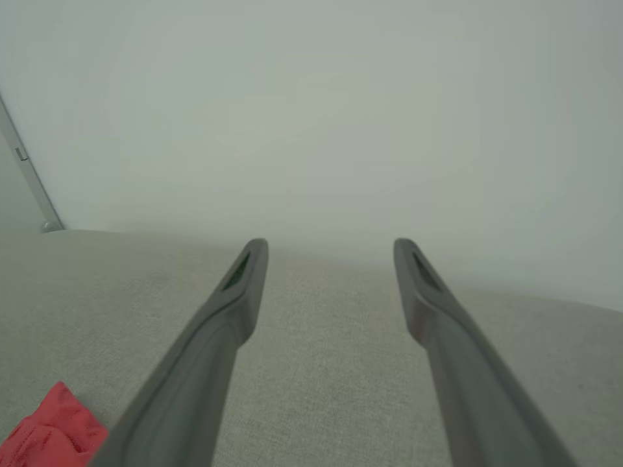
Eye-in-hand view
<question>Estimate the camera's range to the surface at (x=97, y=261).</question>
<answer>approximately 54.2 centimetres</answer>
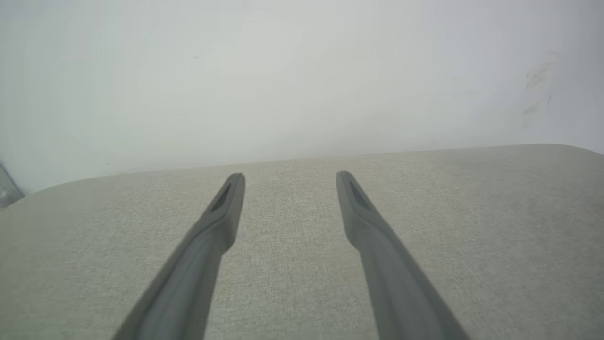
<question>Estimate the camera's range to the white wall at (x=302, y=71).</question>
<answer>approximately 51.1 centimetres</answer>
